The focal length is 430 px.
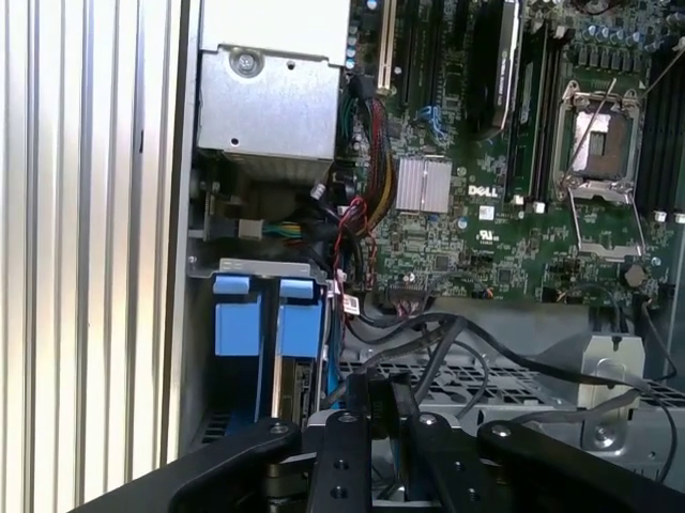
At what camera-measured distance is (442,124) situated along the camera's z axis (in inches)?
13.83

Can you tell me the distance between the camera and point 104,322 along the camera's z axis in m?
0.341

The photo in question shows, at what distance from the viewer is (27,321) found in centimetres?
33.1

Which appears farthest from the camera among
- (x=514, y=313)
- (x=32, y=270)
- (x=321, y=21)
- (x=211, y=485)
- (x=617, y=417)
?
(x=514, y=313)

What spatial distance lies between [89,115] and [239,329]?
242 mm

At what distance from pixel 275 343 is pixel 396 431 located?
0.119 m

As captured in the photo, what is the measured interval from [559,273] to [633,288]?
76mm

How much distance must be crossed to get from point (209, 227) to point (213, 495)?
151mm

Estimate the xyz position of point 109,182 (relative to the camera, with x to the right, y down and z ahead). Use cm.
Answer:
(-18.5, -6.4, 33.5)

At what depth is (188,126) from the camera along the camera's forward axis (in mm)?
186

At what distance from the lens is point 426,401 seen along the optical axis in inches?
11.54

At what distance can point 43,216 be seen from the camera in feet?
1.077

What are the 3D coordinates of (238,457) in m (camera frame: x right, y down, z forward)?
(-0.023, 0.044, 0.095)

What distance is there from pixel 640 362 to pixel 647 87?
0.806ft

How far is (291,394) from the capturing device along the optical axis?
0.220 m

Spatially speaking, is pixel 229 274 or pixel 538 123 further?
pixel 538 123

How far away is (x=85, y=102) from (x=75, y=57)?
34 mm

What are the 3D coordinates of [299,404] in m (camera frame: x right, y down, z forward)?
(-0.022, 0.074, 0.221)

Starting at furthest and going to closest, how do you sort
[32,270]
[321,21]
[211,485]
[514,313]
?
[514,313]
[32,270]
[321,21]
[211,485]

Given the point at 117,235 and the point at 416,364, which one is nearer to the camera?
the point at 117,235

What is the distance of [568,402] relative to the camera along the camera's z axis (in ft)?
1.010

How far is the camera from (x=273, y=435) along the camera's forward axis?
0.104m

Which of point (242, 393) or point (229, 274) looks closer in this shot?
point (229, 274)
